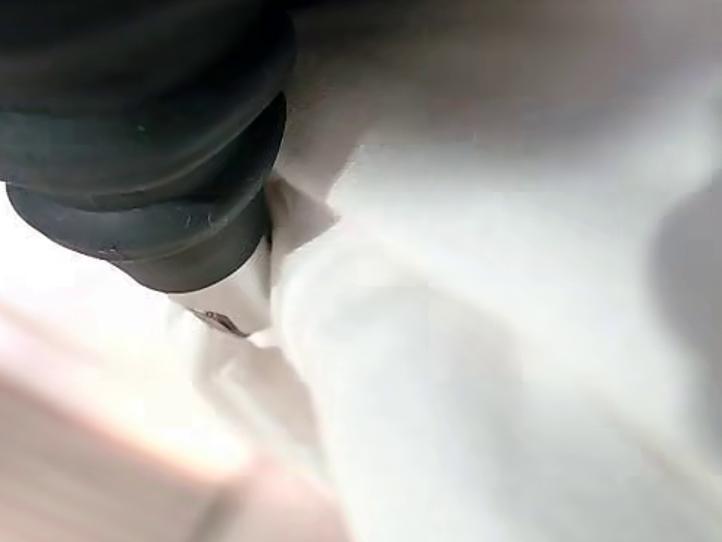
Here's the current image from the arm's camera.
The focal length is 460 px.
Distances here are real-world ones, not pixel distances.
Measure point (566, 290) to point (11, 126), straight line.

approximately 10.2cm

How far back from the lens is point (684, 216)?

approximately 9.3cm

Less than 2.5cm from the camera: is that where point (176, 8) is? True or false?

false

